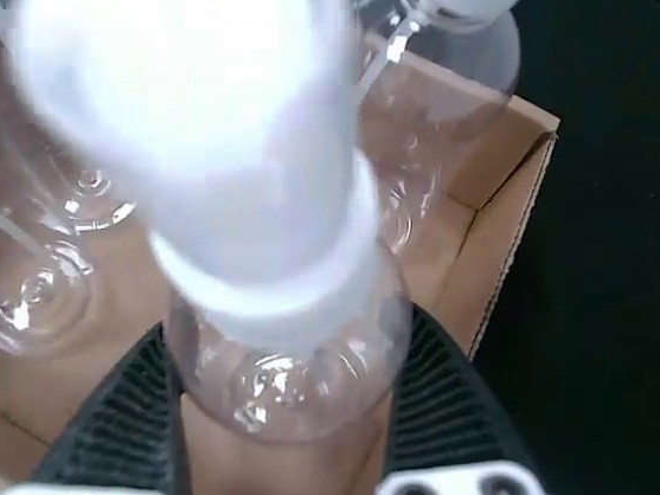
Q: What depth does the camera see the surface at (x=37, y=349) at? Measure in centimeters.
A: 15.9 cm from the camera.
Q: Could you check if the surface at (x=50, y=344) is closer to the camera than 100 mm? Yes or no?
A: No.
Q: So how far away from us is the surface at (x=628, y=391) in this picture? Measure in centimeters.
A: Around 16.9 cm.
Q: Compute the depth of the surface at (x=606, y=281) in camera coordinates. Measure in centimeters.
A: Somewhere near 18.3 cm.
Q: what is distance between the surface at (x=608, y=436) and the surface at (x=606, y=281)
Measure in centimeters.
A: Somewhere around 5.0 cm.
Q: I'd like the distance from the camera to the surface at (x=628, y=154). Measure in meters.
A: Looks like 0.203 m.
